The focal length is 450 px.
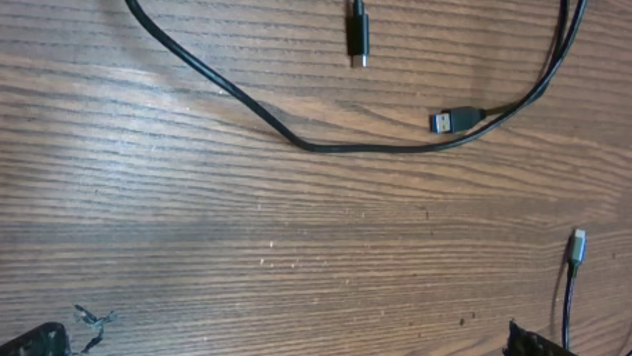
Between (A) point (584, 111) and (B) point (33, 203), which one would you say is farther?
(A) point (584, 111)

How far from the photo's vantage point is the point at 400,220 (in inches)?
11.82

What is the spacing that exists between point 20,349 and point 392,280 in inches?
9.88

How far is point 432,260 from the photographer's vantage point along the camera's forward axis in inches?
12.51

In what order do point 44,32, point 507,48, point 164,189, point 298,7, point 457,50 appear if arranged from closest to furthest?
point 44,32 → point 164,189 → point 298,7 → point 457,50 → point 507,48

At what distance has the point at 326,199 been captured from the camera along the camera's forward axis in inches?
10.62

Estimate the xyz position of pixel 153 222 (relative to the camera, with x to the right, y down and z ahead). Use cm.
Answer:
(-8.1, 2.2, 21.9)

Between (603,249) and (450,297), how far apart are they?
0.655 ft

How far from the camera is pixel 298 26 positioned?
25.3 centimetres

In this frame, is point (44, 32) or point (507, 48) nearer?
point (44, 32)

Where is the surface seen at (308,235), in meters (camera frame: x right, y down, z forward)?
(-0.005, 0.034, 0.265)

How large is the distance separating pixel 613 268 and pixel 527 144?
184 mm

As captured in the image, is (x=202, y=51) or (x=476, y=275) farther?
(x=476, y=275)

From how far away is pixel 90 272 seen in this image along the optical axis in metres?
0.205

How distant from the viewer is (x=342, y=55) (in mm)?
269

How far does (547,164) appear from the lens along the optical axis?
37.6 centimetres

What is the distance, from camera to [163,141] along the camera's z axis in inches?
8.62

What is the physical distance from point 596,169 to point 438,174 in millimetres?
194

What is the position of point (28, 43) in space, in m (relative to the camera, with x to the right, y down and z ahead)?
(-0.124, -0.058, 0.187)

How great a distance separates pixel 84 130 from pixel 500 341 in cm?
33.8

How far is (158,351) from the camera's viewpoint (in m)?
0.224

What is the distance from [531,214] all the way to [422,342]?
0.466ft

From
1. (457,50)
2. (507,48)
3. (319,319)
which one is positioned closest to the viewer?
(319,319)
